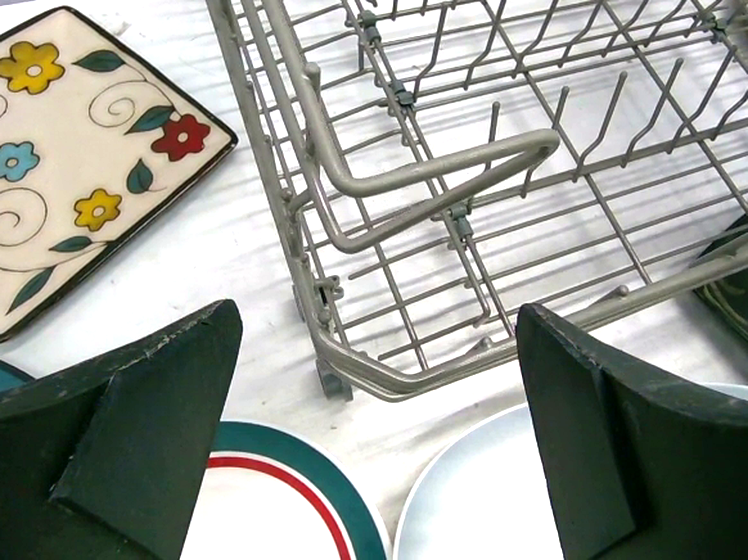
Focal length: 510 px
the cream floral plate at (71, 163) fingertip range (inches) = 13
